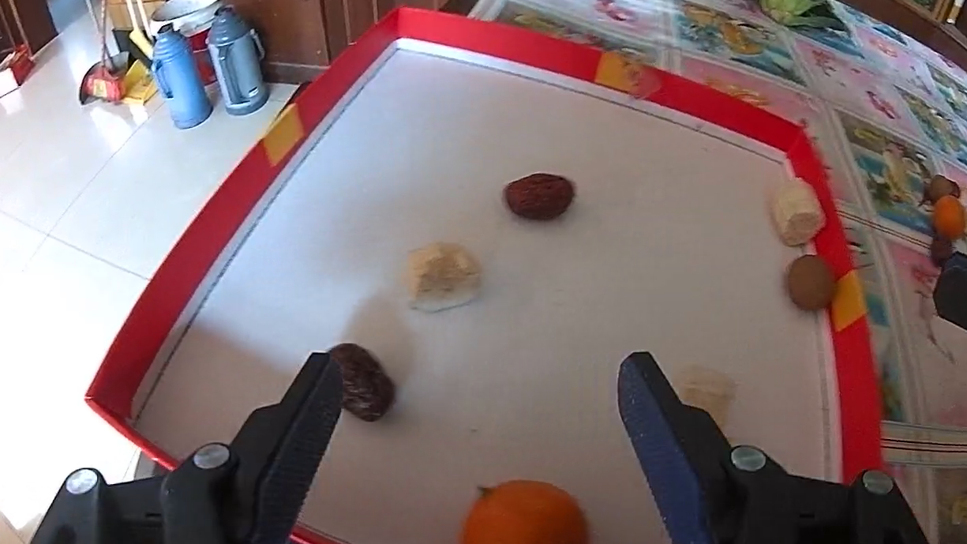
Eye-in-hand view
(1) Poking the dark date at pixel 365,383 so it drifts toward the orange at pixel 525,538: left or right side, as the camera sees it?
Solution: Left
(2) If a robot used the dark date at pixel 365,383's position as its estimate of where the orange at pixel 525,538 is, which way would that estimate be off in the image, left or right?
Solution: Left
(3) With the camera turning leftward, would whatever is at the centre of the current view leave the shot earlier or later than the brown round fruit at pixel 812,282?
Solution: Later
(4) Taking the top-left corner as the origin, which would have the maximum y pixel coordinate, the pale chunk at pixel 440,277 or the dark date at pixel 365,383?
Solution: The dark date
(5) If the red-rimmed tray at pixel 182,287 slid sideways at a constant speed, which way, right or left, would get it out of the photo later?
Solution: Right
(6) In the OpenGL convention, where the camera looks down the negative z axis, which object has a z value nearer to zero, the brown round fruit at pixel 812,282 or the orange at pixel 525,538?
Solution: The orange
